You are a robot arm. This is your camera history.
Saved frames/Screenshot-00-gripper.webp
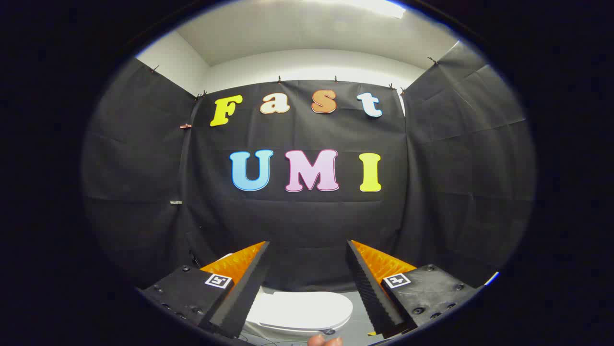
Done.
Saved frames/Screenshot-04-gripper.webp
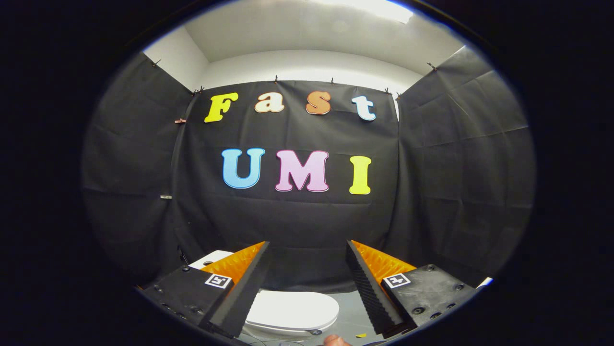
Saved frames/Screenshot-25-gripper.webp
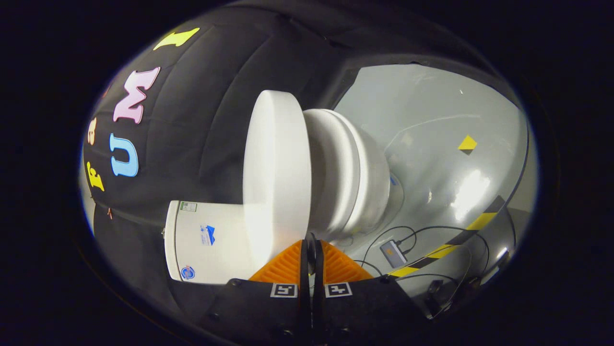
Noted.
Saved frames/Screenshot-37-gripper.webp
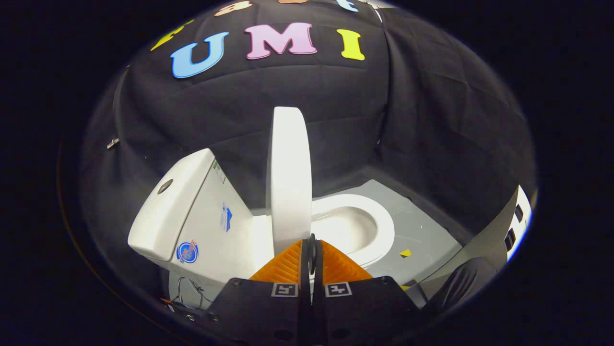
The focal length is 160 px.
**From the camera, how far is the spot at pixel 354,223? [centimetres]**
61.2 cm.

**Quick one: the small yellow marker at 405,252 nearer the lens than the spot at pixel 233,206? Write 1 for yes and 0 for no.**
0

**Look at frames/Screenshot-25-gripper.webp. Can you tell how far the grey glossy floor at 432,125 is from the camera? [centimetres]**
39.6 cm.

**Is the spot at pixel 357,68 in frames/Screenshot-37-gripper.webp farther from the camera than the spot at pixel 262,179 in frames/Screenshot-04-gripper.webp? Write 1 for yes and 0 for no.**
0

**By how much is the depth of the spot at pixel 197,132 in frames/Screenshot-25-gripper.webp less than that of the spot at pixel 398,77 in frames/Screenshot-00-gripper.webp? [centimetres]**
60.7 cm.

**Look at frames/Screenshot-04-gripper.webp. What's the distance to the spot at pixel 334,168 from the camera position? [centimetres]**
106.0 cm.

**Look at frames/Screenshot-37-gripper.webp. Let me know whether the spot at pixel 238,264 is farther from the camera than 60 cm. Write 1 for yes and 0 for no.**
0

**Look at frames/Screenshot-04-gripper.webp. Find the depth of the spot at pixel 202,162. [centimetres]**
93.7 cm.

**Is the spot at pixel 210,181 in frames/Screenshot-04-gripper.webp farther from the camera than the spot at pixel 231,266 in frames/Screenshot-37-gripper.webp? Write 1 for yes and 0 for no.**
1

